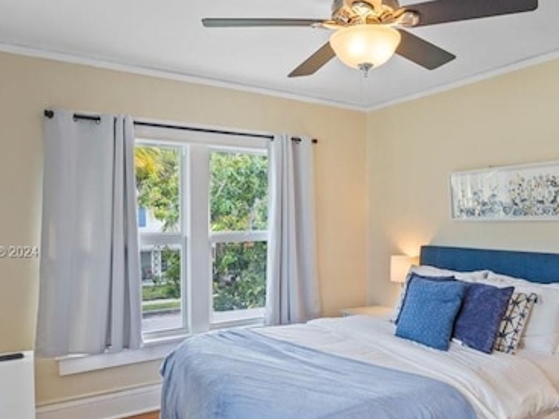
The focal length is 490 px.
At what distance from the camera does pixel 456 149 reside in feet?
12.7

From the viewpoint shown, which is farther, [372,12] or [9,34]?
[9,34]

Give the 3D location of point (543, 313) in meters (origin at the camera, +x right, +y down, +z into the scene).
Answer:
(1.55, 0.61, 2.70)

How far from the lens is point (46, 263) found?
3412mm

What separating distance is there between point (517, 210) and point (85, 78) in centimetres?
315

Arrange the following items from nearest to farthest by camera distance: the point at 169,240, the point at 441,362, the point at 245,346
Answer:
the point at 441,362 < the point at 245,346 < the point at 169,240

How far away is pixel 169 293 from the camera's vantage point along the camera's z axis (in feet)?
13.1

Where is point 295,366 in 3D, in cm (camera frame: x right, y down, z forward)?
(8, 77, 234)

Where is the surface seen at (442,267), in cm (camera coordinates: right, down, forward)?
(130, 47, 376)

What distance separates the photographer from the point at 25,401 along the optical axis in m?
1.94

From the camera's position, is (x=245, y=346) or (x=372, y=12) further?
(x=245, y=346)

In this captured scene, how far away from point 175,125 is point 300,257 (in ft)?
4.91

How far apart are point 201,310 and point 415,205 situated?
203 centimetres

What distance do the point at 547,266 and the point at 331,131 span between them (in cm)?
233

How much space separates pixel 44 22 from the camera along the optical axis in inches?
120

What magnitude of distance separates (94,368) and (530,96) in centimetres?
359

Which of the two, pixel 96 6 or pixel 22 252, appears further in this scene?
pixel 22 252

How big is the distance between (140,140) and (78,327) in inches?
55.8

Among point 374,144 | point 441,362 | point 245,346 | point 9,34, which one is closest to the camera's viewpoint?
point 441,362

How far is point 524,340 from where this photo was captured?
2.68m

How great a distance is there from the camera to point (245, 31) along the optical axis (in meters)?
3.05

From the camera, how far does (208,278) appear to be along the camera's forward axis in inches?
161

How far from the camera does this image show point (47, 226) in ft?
11.3
